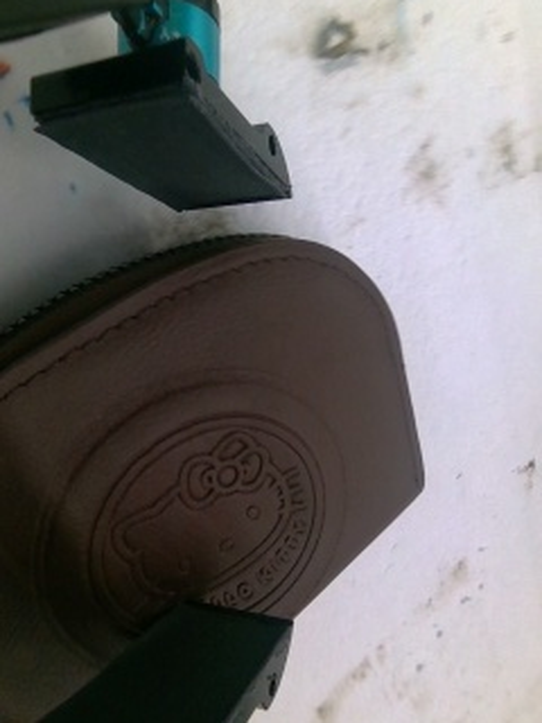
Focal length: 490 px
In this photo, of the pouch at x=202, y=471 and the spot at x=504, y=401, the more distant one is the spot at x=504, y=401.
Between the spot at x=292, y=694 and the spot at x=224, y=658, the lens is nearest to the spot at x=224, y=658.
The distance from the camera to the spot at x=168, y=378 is 8.7 centimeters.
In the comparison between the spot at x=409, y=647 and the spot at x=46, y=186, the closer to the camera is the spot at x=46, y=186.
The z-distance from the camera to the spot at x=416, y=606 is 17.6 centimeters.
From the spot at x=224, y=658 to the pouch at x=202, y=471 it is 3.1 centimeters.
